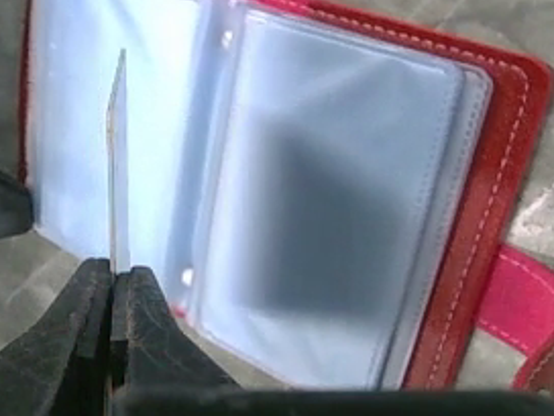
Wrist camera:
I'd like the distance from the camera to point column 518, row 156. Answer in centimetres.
Its depth is about 17.9 centimetres.

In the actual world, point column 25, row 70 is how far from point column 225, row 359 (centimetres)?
11.7 centimetres or so.

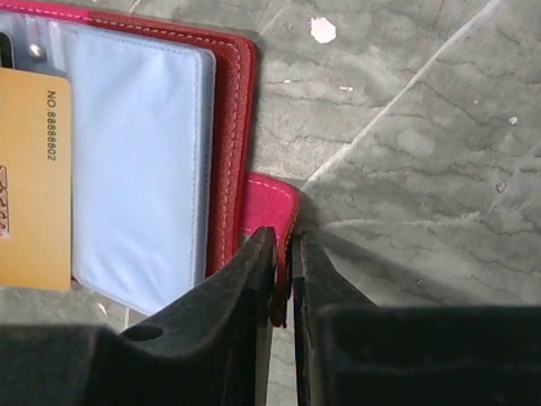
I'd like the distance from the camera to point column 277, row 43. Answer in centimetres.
Its depth is about 14.1 centimetres.

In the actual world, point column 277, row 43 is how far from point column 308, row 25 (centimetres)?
1.0 centimetres or so.

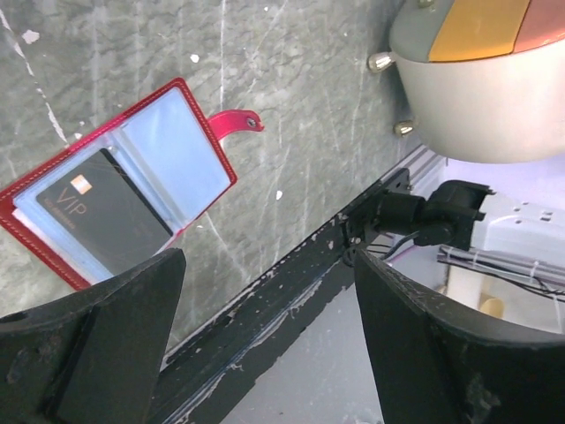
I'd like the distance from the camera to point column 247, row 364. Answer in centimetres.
Its depth is about 37.8 centimetres.

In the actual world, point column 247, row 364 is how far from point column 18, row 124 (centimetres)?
30.4 centimetres or so.

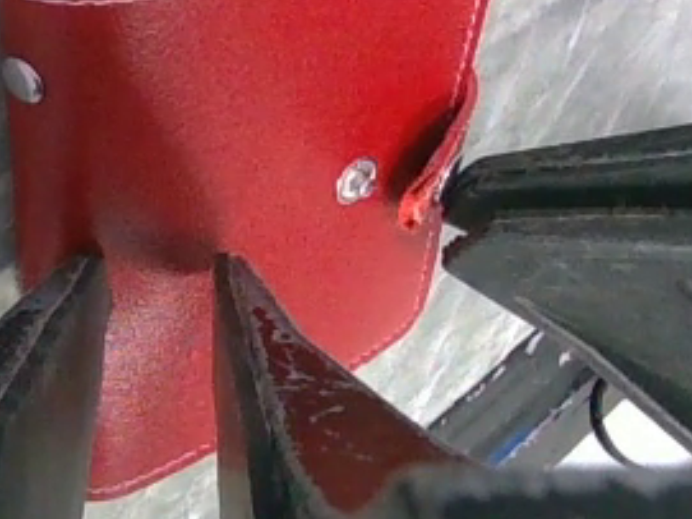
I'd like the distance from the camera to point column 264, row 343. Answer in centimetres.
Its depth is about 11.7 centimetres.

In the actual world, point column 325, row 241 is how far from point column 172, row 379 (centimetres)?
3.4 centimetres or so.

